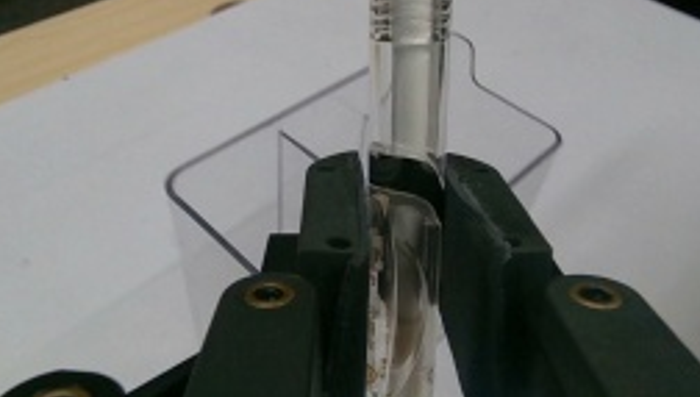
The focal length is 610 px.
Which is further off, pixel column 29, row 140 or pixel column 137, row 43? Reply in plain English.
Looks like pixel column 137, row 43.
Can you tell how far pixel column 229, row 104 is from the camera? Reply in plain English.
348mm or so.
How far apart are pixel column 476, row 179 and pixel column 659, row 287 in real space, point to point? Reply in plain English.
It comes to 229mm.
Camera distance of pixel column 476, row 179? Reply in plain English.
Estimated at 98mm.
